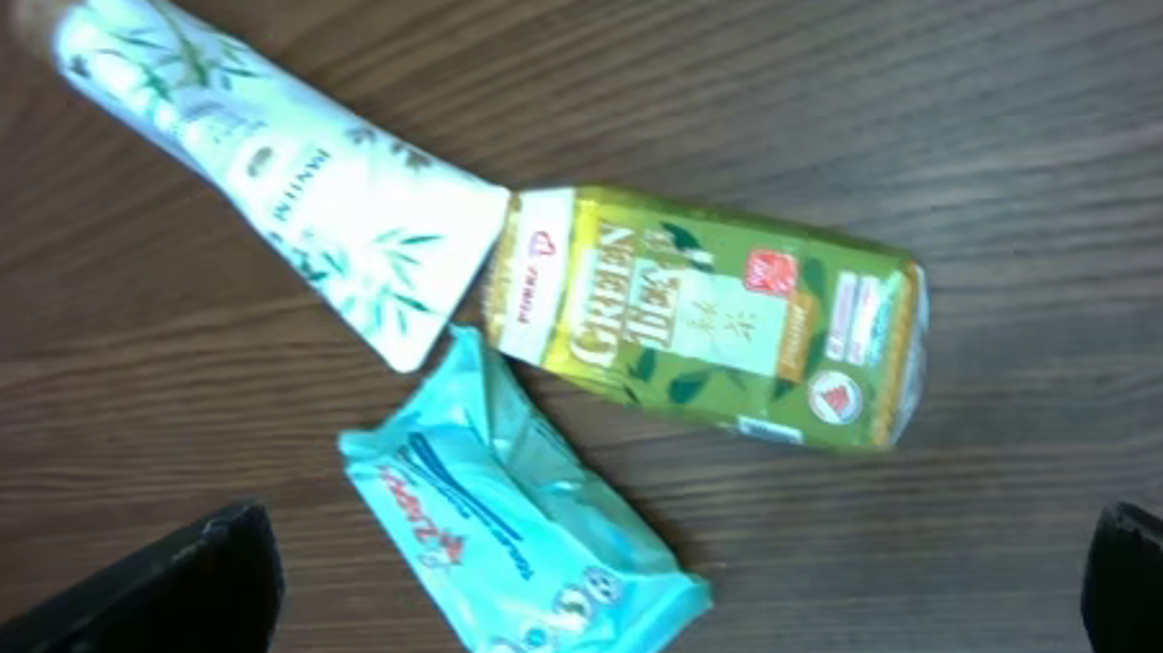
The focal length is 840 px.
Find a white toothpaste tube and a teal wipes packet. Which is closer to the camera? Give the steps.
White toothpaste tube: pixel (274, 173), depth: about 29.9 cm
Teal wipes packet: pixel (526, 541), depth: about 26.5 cm
Depths: 26.5 < 29.9
Answer: teal wipes packet
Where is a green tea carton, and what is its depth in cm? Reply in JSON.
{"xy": [711, 322], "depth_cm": 24.9}
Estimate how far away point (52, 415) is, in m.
0.358
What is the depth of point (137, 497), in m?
0.342
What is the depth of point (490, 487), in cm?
26.4
